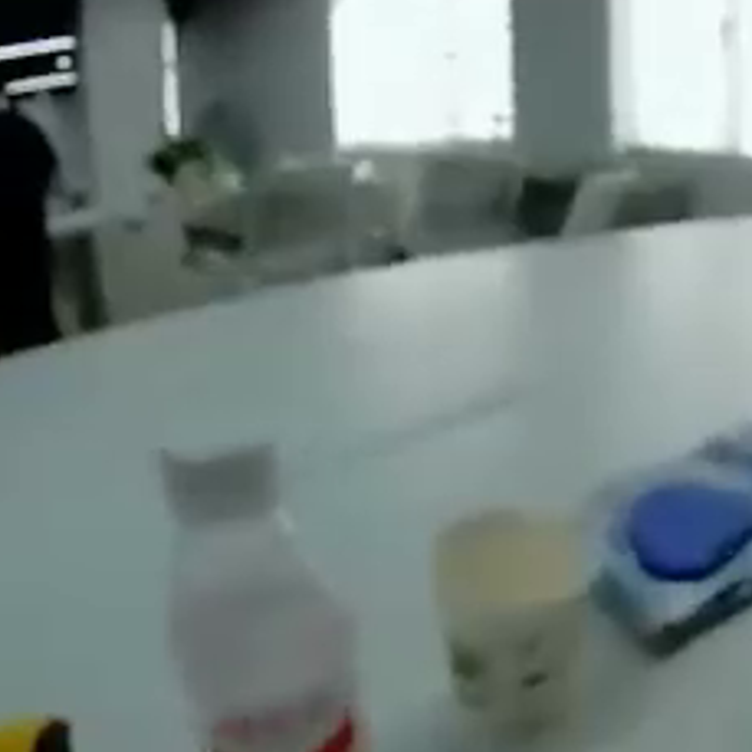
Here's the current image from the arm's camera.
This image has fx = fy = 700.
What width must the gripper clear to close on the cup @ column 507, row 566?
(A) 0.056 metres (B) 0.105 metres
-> A
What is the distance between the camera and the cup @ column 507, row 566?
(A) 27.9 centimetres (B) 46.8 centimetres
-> A
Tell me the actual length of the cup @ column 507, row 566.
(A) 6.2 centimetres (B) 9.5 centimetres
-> B
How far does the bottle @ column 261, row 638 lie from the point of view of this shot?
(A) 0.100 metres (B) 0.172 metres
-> B
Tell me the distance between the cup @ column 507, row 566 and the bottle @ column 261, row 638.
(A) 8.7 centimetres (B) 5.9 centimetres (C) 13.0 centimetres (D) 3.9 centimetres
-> C
